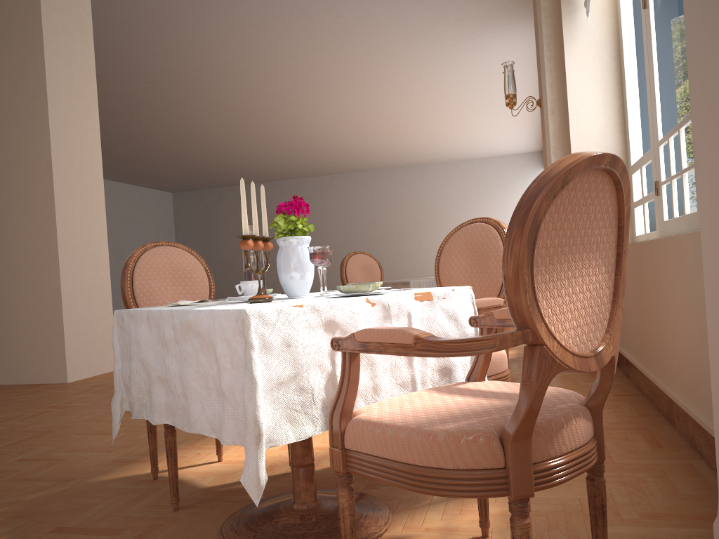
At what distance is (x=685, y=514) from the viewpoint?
1746 mm

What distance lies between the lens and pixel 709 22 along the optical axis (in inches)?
27.5

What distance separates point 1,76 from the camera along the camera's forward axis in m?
5.34

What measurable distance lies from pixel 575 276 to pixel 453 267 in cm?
132

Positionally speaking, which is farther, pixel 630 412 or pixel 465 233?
pixel 630 412

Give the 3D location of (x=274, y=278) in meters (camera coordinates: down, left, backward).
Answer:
(0.04, 2.80, -20.45)

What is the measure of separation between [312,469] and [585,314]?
3.27ft

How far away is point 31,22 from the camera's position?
17.2ft

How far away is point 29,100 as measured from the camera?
17.3ft

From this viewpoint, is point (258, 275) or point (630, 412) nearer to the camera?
point (258, 275)

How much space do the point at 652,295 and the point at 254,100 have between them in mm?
9507

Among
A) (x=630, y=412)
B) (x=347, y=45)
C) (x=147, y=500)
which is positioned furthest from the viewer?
(x=347, y=45)

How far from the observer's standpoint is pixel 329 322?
4.81 feet

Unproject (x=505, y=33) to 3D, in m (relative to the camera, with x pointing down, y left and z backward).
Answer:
(-3.44, -2.07, -8.79)

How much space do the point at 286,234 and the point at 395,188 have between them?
17815mm

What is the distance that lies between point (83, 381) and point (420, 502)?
4.16 metres

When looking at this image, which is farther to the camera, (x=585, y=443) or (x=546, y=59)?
(x=546, y=59)

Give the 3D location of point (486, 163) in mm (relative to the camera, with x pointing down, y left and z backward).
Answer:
(-3411, -3815, -18638)

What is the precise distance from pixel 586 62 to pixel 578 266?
3.50 meters

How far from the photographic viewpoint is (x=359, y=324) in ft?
5.00

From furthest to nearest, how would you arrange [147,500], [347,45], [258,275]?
[347,45] → [147,500] → [258,275]

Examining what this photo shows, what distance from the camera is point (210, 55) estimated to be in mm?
8863

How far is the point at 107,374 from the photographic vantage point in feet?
18.4
